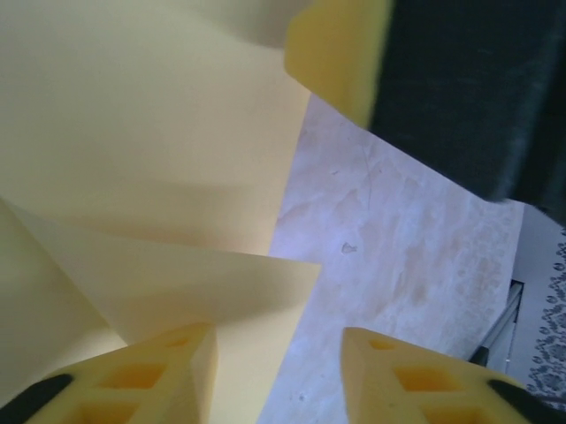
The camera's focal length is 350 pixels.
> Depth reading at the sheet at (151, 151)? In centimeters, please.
9.8 cm
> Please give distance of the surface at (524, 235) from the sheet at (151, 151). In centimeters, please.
67.2 cm
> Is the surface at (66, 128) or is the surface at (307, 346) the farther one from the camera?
the surface at (307, 346)
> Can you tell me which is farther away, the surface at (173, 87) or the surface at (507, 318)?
the surface at (507, 318)
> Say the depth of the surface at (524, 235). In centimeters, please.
58.7 cm
